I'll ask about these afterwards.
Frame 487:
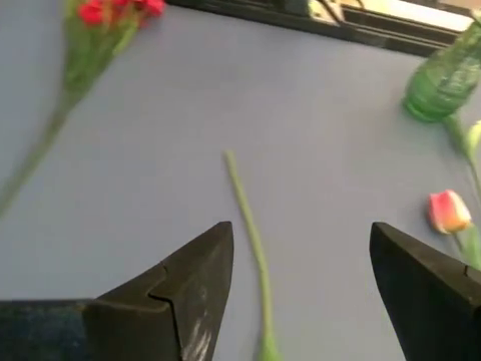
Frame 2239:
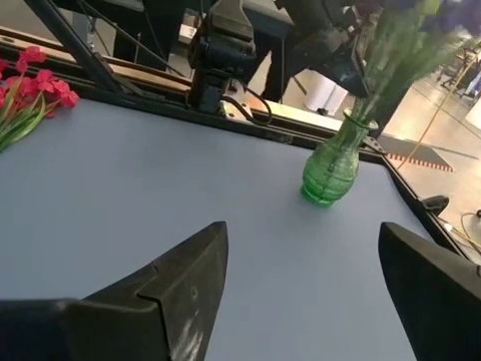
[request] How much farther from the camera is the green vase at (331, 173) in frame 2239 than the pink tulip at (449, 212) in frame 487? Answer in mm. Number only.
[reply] 111
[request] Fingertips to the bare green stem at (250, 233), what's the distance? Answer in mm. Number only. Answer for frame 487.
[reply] 192
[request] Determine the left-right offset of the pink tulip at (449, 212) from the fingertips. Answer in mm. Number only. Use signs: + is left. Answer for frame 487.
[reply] -166
